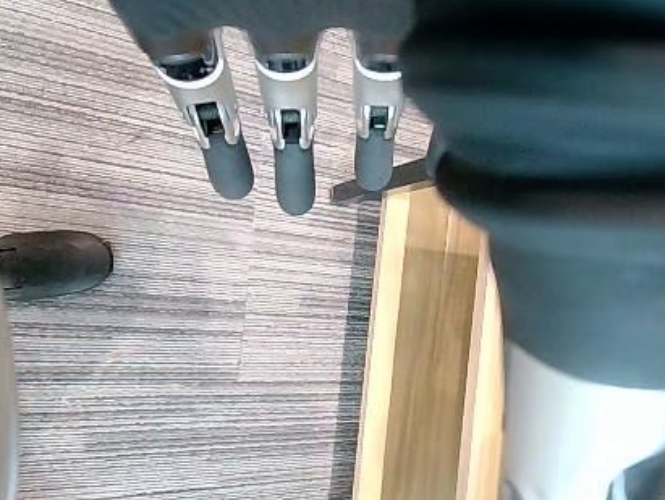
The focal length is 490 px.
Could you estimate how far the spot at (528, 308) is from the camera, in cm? 6.3 cm
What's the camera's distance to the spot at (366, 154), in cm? 16.8 cm
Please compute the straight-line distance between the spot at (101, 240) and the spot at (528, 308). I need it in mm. 501 mm
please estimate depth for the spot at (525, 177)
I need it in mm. 56 mm
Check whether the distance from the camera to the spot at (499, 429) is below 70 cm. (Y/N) Y
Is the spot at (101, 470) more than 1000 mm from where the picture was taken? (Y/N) N
